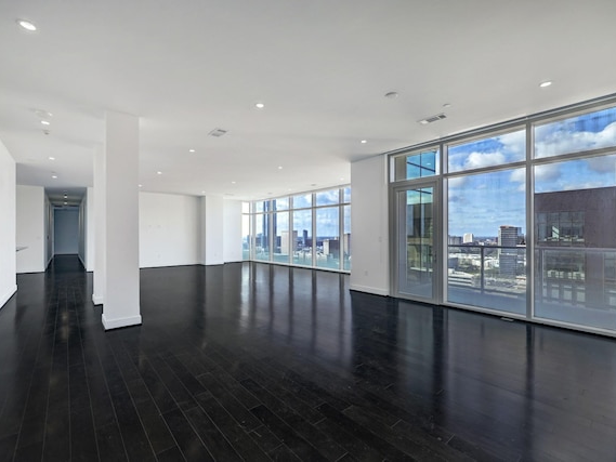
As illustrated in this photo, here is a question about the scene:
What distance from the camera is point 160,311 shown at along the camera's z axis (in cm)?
507

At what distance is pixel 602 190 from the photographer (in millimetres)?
4039

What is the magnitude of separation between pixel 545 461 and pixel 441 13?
310 centimetres

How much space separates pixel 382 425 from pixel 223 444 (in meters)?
1.08

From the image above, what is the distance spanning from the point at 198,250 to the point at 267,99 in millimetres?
9877

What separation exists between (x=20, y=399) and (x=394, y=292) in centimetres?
564

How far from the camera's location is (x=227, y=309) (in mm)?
5201

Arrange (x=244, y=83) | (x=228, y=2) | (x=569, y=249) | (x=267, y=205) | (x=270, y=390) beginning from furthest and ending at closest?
(x=267, y=205), (x=569, y=249), (x=244, y=83), (x=270, y=390), (x=228, y=2)

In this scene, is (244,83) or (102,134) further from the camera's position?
(102,134)

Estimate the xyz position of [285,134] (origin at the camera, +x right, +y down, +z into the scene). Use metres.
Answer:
(-0.39, -1.62, 5.03)

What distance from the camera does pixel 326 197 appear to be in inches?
430

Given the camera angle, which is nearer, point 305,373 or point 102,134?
point 305,373

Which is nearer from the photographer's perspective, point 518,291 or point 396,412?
point 396,412

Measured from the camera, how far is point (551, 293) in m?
4.42

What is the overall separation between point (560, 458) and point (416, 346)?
1.76m

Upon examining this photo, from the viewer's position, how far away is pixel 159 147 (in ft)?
18.5

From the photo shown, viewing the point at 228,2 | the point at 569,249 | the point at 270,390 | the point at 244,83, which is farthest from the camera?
the point at 569,249

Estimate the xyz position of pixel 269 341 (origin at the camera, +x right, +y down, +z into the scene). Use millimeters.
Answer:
(-491, 1377, 3723)

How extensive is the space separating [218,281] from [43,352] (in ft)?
15.9

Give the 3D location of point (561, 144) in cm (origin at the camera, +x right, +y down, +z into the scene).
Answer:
(359, -123, 434)

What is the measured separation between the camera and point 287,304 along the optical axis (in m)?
5.64

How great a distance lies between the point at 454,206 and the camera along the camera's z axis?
18.2 feet

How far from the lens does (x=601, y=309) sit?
4044 mm
